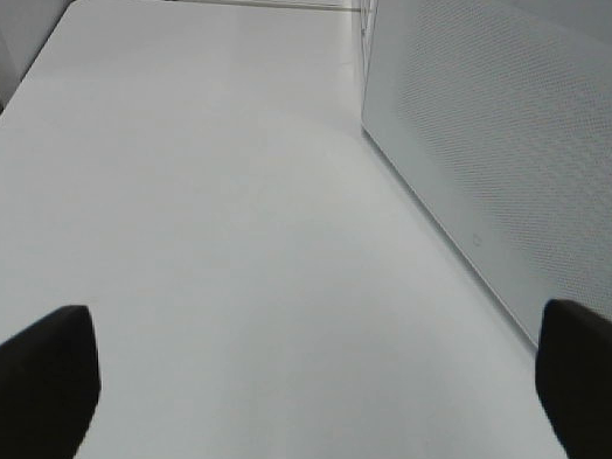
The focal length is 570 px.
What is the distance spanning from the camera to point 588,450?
0.345 feet

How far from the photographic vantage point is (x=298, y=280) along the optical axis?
41.8 cm

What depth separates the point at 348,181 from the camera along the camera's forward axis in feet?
1.578

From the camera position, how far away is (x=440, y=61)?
14.87 inches

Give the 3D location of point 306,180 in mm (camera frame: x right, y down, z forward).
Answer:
(0, -41, 482)

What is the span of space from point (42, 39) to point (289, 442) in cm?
49.1

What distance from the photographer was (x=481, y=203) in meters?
0.387

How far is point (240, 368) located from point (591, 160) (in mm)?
239

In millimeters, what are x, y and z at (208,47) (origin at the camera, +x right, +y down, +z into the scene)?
(-103, -192, 602)

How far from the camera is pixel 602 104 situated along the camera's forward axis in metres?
0.267

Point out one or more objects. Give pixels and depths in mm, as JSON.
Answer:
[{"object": "microwave door", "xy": [534, 140], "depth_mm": 318}]

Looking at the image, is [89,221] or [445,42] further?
[89,221]

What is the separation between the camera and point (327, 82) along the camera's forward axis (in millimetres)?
565

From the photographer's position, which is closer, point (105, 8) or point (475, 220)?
point (475, 220)

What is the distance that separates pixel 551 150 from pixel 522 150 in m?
0.024

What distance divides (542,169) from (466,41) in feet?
0.303

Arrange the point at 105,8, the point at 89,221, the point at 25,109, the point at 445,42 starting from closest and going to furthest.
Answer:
the point at 445,42 < the point at 89,221 < the point at 25,109 < the point at 105,8

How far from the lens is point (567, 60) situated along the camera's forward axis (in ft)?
0.910
